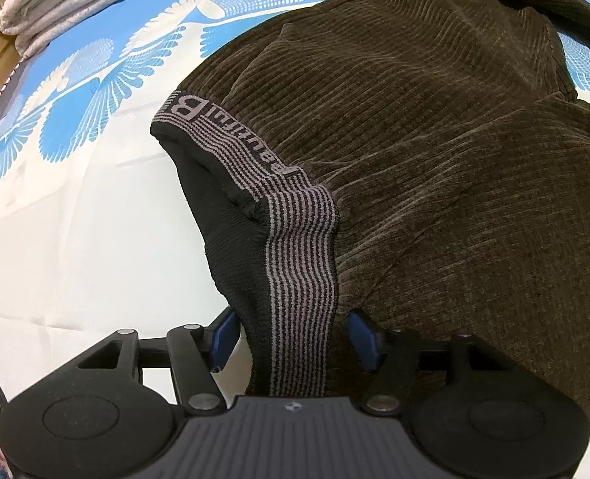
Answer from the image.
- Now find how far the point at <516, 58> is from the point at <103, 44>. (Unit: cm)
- 61.8 cm.
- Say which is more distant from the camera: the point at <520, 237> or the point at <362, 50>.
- The point at <362, 50>.
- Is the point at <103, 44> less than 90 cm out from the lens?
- Yes.
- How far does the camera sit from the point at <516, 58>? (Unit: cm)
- 18.7 cm.
